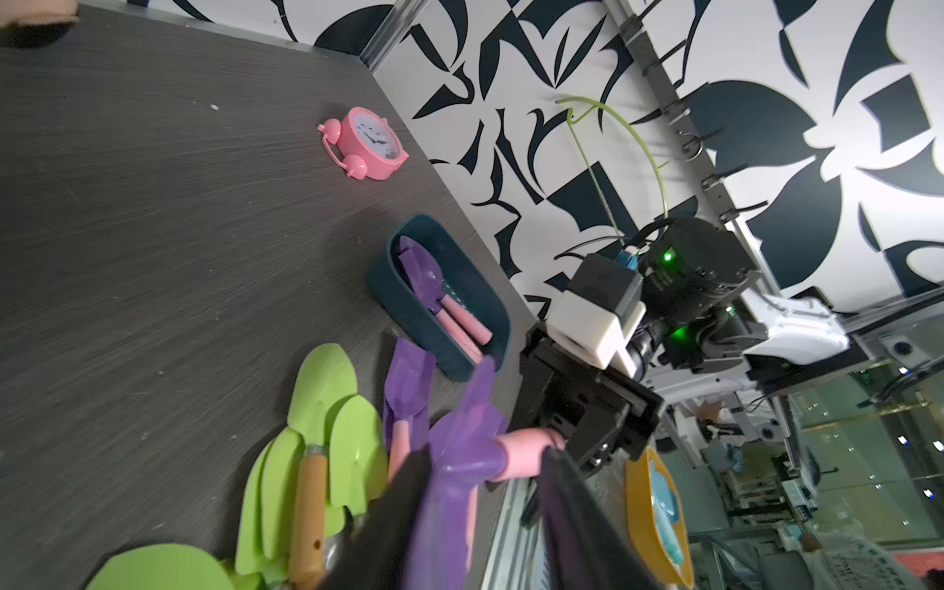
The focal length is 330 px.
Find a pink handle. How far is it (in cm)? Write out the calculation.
Pixel: (480, 333)
Edges: (442, 298), (488, 341)
Size in the image = √((488 − 442)² + (341 − 298)²) = 63 px
Physical size ≈ 10.0 cm
Depth = focal length × physical size / size in the image = 330 × 10.0 / 63 = 52.4 cm
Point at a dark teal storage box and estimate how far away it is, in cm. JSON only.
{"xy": [388, 285], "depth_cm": 41.7}
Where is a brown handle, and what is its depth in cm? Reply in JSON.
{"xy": [306, 560], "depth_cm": 23.6}
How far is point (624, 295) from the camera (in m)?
0.16
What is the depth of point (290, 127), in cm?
46.6
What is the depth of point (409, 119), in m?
0.80
